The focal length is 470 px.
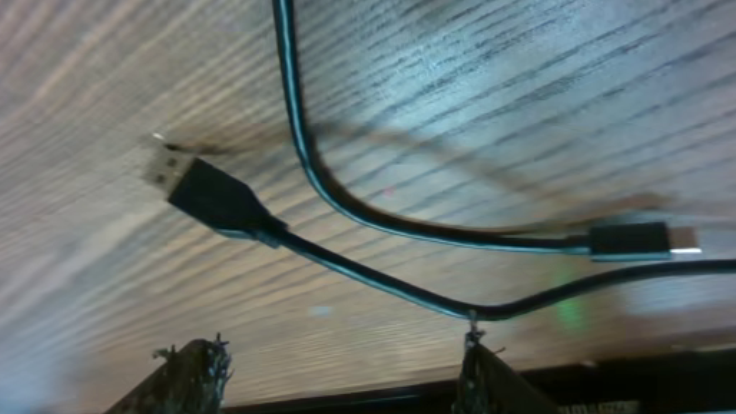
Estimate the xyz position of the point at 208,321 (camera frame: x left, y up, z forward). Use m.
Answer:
(0.084, -0.060, 0.242)

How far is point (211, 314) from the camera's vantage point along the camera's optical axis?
0.234 metres

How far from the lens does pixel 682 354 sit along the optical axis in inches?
8.68

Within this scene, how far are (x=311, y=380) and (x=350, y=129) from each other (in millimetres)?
222

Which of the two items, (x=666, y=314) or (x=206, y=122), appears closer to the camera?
(x=206, y=122)

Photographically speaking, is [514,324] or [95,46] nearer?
[95,46]

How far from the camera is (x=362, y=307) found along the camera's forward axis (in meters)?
0.217

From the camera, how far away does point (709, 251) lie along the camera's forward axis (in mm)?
167

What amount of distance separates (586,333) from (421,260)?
0.326 ft

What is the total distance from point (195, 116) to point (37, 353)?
0.893ft

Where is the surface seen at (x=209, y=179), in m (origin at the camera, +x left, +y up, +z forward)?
(0.048, 0.008, 0.138)

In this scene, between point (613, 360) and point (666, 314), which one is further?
point (613, 360)

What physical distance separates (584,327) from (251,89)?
0.184 metres

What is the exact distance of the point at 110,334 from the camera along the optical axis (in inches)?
10.49

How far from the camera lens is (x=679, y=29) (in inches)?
4.06

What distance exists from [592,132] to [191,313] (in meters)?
0.199

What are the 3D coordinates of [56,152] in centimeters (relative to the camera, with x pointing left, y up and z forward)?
(10.1, 1.8, 14.5)

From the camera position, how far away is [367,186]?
0.150 metres

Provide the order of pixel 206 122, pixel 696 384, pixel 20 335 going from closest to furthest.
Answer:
1. pixel 206 122
2. pixel 696 384
3. pixel 20 335

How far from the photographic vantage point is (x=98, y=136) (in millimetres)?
138

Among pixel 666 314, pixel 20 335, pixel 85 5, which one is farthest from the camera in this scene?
pixel 20 335

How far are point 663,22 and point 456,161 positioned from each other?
0.194 feet

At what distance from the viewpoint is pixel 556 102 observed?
0.394 feet
